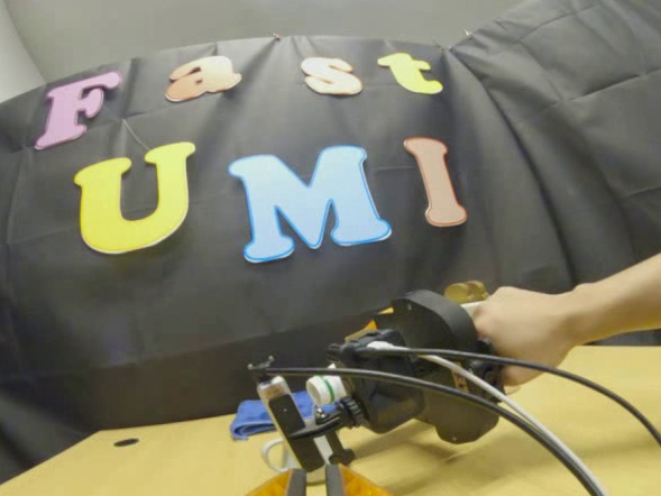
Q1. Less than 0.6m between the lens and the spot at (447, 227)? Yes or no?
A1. no

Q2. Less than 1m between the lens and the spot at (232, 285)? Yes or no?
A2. yes

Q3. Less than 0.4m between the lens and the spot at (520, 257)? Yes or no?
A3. no

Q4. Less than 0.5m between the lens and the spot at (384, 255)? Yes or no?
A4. no

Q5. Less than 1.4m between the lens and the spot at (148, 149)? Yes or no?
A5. yes

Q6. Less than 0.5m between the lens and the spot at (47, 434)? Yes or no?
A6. no

